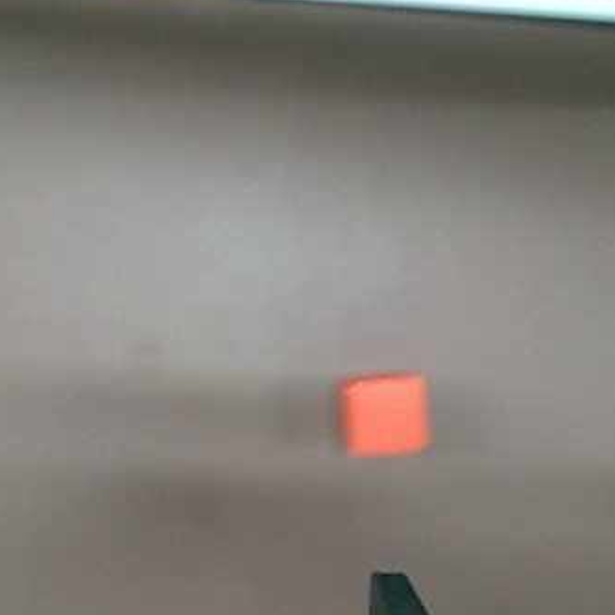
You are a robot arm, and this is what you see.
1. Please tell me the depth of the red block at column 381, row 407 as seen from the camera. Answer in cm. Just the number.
48.6
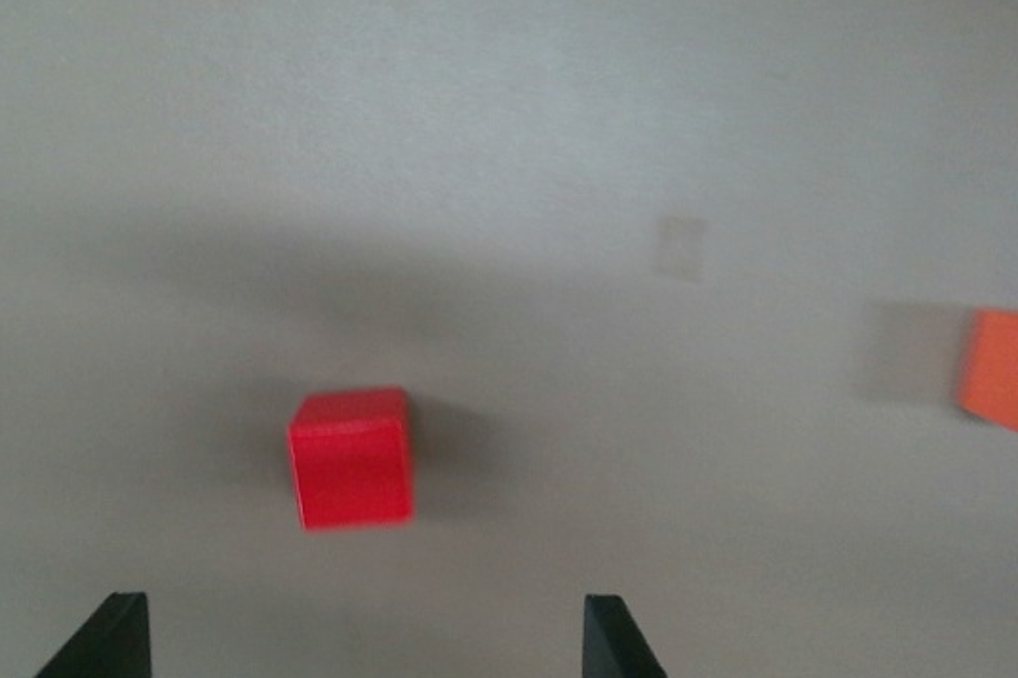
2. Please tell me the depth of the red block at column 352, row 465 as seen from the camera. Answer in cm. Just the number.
30.8
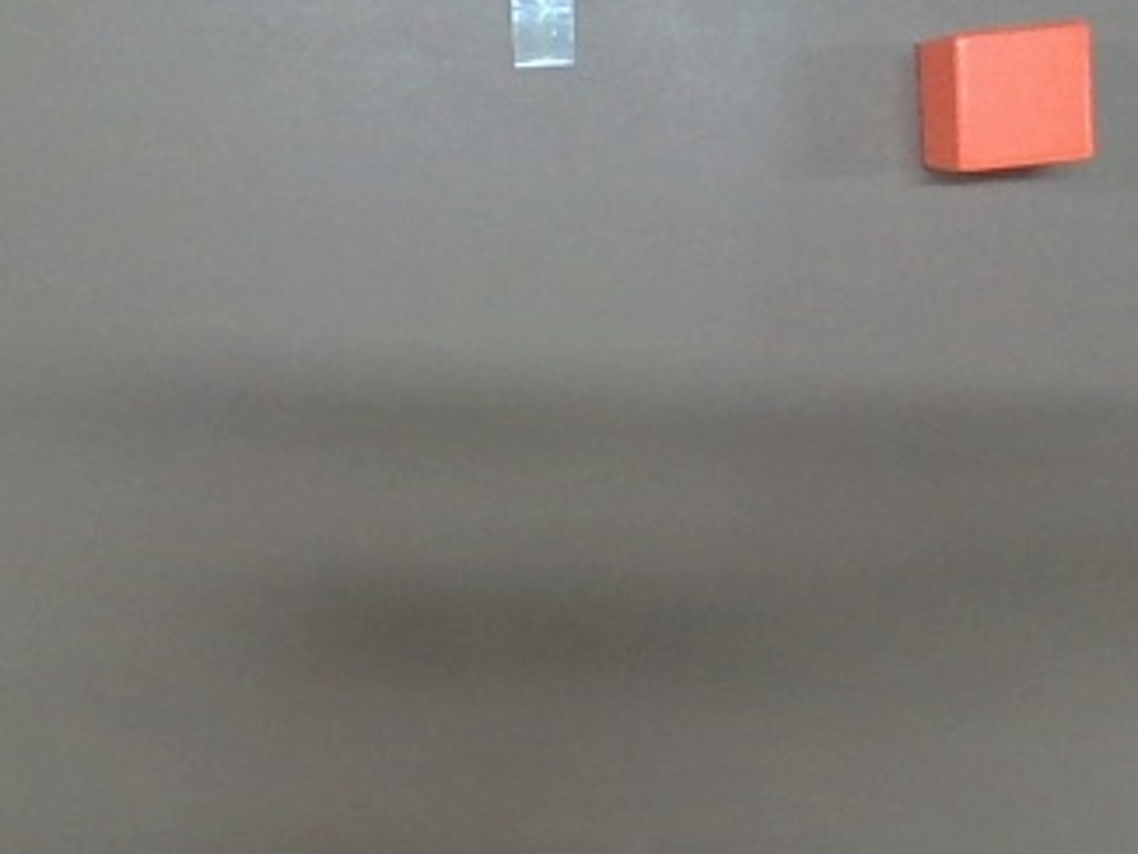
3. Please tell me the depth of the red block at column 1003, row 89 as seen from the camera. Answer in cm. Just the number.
48.1
